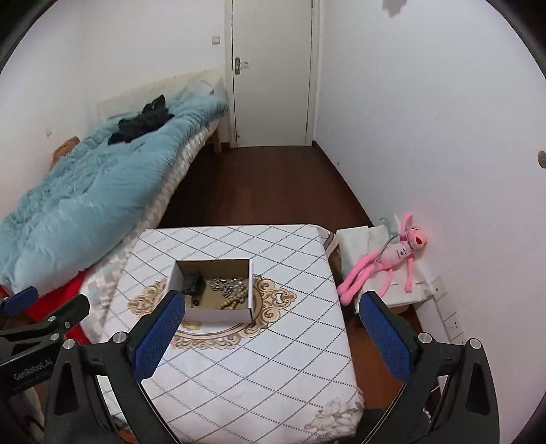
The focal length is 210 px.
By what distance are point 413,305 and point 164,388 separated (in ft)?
3.29

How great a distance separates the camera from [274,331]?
0.40m

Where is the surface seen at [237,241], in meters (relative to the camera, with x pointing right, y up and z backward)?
(-0.095, -0.027, -0.584)

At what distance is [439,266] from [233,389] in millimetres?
811

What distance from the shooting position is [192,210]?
142.2cm

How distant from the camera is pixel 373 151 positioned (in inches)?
42.10

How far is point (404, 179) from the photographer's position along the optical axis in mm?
819

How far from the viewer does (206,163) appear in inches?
77.46

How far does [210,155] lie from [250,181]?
76.4cm

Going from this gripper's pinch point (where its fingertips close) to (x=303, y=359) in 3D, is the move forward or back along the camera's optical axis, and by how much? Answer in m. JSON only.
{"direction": "forward", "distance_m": 0.224}

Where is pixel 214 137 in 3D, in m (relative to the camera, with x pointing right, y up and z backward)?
(-0.611, 1.007, -2.028)

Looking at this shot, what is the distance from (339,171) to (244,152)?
1044 mm

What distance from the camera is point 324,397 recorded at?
29.2 cm

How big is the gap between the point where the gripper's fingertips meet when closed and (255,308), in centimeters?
33.6

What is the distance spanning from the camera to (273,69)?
164.9cm

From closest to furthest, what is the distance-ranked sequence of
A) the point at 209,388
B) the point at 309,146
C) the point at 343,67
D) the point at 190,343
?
the point at 209,388 → the point at 190,343 → the point at 343,67 → the point at 309,146

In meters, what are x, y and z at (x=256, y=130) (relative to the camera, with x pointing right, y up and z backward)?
(-0.166, 1.122, -2.132)

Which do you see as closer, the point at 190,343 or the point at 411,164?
the point at 190,343

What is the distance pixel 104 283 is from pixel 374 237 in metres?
1.07

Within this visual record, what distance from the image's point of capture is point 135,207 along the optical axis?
0.58m

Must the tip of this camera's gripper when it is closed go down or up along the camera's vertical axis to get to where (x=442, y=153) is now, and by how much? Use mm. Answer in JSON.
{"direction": "up", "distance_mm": 333}

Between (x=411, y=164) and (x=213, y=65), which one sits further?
(x=213, y=65)

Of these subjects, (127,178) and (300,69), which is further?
(300,69)

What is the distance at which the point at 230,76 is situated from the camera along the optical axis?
165.9cm

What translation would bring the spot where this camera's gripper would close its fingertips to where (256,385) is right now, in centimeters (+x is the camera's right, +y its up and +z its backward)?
(-3.0, -24.7, -18.5)

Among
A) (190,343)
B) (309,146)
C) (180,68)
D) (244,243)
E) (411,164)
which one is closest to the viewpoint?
(190,343)

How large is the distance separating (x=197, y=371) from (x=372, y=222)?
119.9cm
